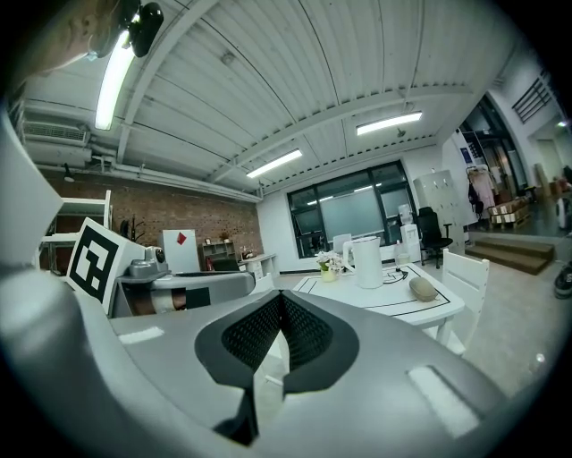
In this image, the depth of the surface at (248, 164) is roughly 9.1ft.
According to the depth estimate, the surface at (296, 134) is 6.2ft from the camera.
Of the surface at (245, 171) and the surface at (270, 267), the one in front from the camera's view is the surface at (245, 171).
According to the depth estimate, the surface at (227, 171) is 8.3ft from the camera.
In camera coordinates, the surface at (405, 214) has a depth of 7.9ft.
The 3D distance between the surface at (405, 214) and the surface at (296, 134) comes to 9.3ft.
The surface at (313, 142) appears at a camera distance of 8.0ft.
